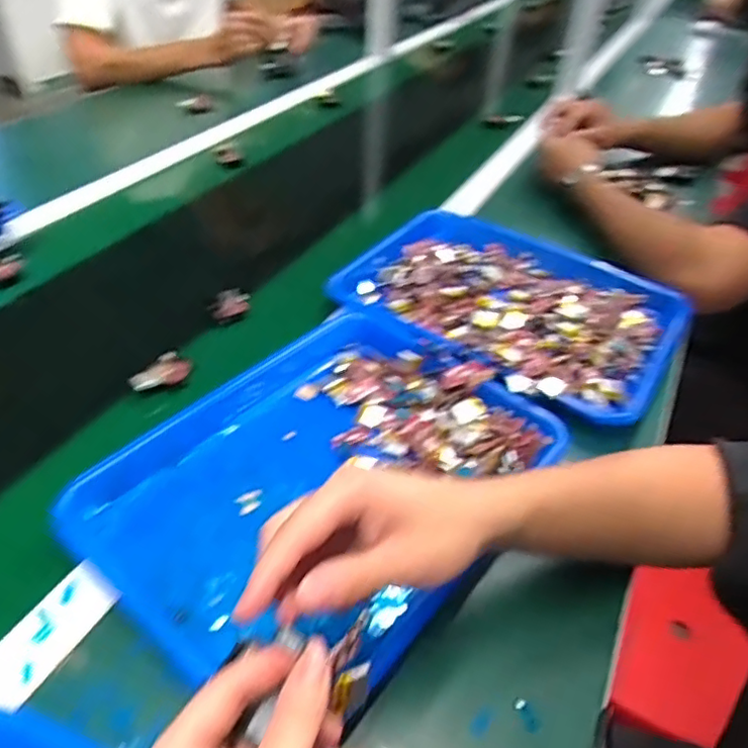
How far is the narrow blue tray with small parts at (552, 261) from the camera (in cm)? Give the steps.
Opposite edges: (368, 249), (659, 385)
Physical size ≈ 35.3 cm
Size in the image = √((659 - 368)² + (385 - 249)²) = 321 px
Focal length ≈ 610 px
Depth = focal length · physical size / size in the image = 610 · 35.3 / 321 = 67.1 cm
